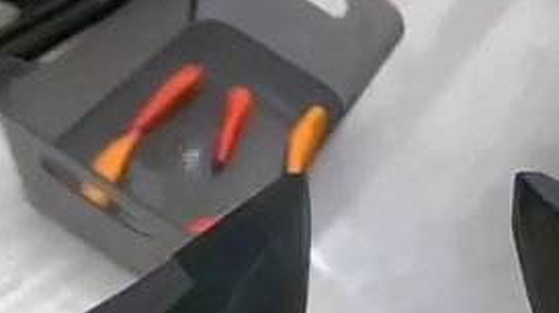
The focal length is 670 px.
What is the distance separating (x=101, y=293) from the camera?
1.098ft

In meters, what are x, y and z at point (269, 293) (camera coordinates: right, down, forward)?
(-0.001, 0.016, 0.080)

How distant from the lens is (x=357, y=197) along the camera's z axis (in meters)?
0.399

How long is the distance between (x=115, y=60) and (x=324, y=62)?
0.129 m

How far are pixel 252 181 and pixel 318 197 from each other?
4.0 cm

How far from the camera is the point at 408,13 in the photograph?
50.8 cm

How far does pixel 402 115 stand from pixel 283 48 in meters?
0.092

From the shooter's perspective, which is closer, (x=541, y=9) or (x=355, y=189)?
(x=355, y=189)

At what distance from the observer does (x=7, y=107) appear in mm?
288

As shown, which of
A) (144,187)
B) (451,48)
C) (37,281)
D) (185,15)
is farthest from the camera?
(451,48)

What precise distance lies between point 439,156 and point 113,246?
214 mm

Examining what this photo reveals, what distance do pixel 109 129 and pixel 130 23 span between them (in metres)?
0.075

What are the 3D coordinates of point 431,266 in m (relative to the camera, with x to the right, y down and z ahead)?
(0.088, 0.064, 0.383)

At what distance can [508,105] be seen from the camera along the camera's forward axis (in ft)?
1.559

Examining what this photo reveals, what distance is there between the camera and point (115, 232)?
1.024 feet

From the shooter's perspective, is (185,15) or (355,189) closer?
(355,189)

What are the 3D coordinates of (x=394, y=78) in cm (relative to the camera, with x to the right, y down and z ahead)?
(8.2, -5.5, 46.3)

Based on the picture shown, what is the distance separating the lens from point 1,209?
13.71 inches

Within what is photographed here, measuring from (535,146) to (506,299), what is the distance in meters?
0.129

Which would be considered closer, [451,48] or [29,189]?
[29,189]

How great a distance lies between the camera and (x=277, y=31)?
1.425ft

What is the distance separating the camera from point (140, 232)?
0.976 ft

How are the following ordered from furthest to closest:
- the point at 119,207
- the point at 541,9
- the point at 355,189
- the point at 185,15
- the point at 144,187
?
the point at 541,9
the point at 185,15
the point at 355,189
the point at 144,187
the point at 119,207
